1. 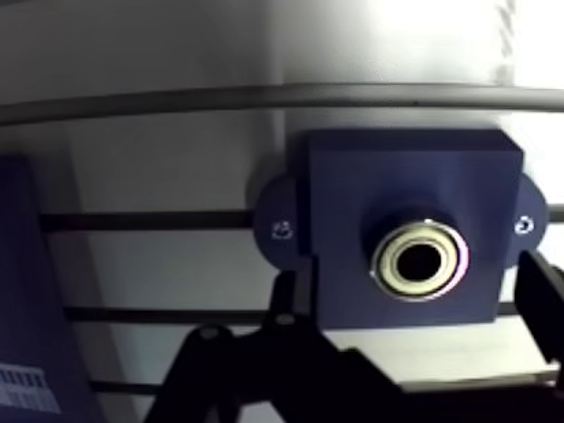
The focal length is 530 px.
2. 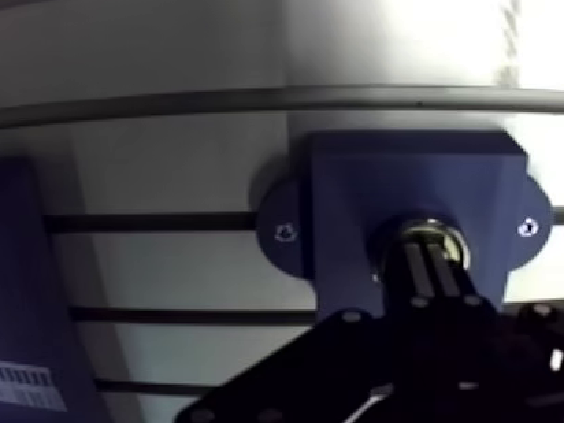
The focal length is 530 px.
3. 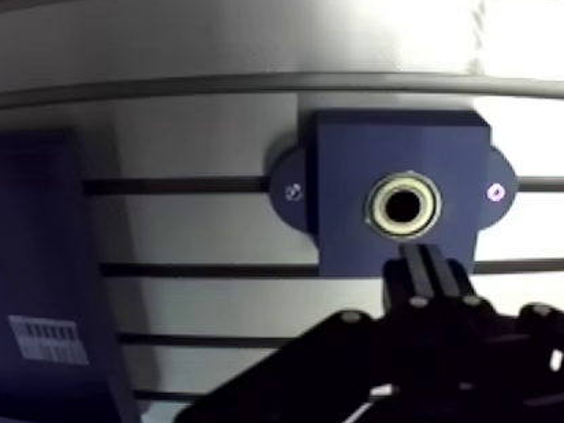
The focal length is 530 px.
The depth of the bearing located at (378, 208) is nine inches.
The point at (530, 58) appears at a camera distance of eight inches.
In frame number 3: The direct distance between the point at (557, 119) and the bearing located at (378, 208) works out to four inches.
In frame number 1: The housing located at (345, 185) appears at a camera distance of seven inches.
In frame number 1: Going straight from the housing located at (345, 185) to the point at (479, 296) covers three inches.
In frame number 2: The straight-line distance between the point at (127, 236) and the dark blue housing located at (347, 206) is four inches.
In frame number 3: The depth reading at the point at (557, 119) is nine inches.
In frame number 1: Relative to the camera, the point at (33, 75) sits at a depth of seven inches.
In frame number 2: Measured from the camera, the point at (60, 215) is nine inches away.
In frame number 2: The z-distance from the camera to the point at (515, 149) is seven inches.
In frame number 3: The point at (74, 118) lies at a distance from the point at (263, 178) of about four inches.
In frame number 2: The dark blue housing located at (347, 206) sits seven inches from the camera.
